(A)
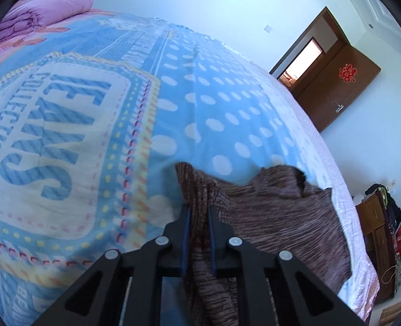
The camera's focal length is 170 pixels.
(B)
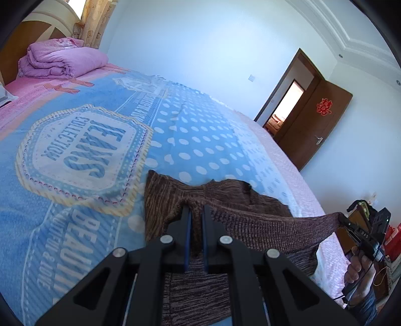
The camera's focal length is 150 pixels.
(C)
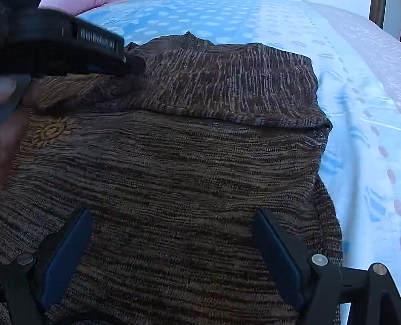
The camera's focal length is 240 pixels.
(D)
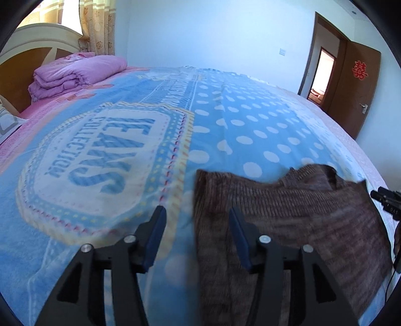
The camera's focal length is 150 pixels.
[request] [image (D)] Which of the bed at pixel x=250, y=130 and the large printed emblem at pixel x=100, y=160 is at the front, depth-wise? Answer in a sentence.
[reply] The large printed emblem is nearer.
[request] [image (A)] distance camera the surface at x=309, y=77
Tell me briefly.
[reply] Roughly 2.085 m.
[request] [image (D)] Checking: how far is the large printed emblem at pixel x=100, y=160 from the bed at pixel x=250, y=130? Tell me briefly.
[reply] Straight line: 0.282 m.
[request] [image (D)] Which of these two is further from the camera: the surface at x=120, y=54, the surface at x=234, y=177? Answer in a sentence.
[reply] The surface at x=120, y=54 is deeper.
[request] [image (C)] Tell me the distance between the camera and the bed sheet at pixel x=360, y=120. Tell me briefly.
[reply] 0.203 m, roughly.
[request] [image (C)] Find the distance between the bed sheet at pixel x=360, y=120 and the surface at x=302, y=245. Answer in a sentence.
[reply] I'd say 0.191 m.
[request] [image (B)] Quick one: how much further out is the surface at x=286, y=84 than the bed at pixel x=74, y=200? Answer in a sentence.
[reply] The surface at x=286, y=84 sits 3.101 m further back.
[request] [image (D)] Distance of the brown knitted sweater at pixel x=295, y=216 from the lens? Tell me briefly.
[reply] 0.153 m or so.
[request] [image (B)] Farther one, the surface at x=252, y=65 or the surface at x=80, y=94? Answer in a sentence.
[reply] That's the surface at x=252, y=65.
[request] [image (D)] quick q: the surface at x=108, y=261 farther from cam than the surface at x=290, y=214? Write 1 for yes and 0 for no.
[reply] 0
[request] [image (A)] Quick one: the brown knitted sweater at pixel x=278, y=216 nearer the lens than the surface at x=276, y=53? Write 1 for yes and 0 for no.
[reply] 1
